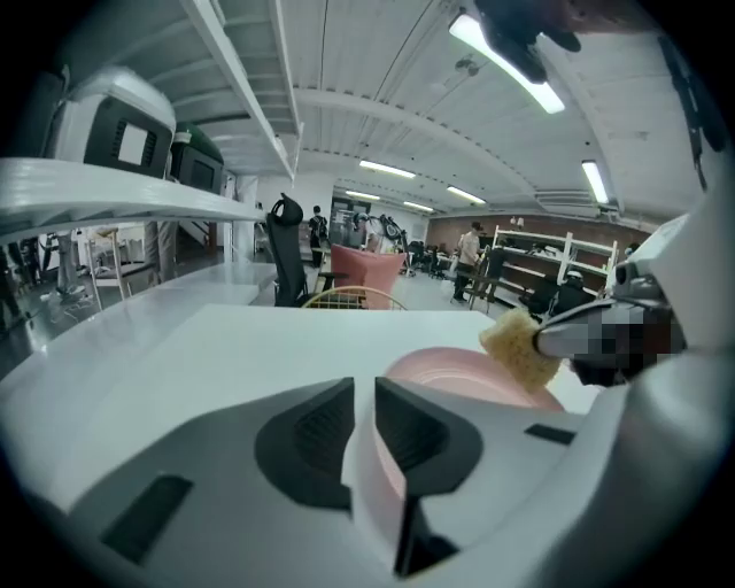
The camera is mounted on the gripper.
> Camera-to-spot at pixel <239, 369> range? (Unit: metres)
roughly 0.19 m
> Where along the depth axis is the spot at pixel <399, 214>, counting from the camera? (Unit: metres)
roughly 5.05 m
> Is the spot at pixel <386, 157> less than 7 m from the camera? Answer yes or no.
yes
> Which of the spot at pixel <318, 160> or the spot at pixel <339, 234> is the shorter distance from the camera?
the spot at pixel <318, 160>
> Report the point-to-point distance between the spot at pixel <339, 234> and the spot at pixel <250, 248>. (Unit: metres)
roughly 3.76 m
> Camera distance of the spot at pixel <250, 248>? (Unit: metres)
roughly 1.58 m
